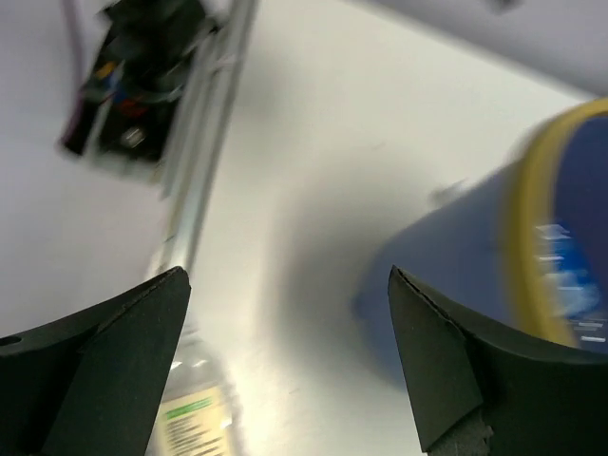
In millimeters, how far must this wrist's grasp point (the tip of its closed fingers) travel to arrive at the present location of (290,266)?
284

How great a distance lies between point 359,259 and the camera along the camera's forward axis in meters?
0.462

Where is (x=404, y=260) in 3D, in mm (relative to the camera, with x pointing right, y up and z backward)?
(93, -25, -347)

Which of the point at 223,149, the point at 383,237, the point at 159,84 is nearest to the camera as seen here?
the point at 159,84

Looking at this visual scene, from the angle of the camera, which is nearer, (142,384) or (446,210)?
(142,384)

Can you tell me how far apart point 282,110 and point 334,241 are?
0.609 feet

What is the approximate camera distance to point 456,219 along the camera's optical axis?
279mm

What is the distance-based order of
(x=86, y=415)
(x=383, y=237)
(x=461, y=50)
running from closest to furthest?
(x=86, y=415) < (x=383, y=237) < (x=461, y=50)

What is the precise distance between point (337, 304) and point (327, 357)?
0.201 feet

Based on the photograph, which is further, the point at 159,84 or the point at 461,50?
the point at 461,50

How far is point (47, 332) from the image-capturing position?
8.1cm

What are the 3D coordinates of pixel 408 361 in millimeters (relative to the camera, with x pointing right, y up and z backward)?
(34, -42, -122)

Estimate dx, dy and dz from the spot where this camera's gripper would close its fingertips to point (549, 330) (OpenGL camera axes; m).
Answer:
(0.126, -0.031, -0.031)

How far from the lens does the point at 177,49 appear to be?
1.114 feet

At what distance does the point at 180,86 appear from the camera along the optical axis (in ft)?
1.418

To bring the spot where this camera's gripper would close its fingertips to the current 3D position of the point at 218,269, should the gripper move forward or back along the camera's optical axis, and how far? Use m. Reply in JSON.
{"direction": "forward", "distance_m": 0.258}

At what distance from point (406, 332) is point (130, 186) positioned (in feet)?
1.189

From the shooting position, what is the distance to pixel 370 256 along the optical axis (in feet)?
1.532

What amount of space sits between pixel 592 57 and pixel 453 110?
330mm

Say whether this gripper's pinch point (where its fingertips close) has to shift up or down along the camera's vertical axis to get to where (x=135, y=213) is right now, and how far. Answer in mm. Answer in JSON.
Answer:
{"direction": "up", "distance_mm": 38}

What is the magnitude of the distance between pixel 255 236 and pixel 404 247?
0.168m

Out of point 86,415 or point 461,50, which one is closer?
point 86,415

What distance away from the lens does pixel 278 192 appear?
45.3 cm

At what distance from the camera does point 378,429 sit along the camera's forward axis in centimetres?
41.2

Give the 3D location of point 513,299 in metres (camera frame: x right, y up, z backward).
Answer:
(0.110, -0.035, -0.193)

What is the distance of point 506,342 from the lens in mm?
76

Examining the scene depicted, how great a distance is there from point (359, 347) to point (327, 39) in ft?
1.422
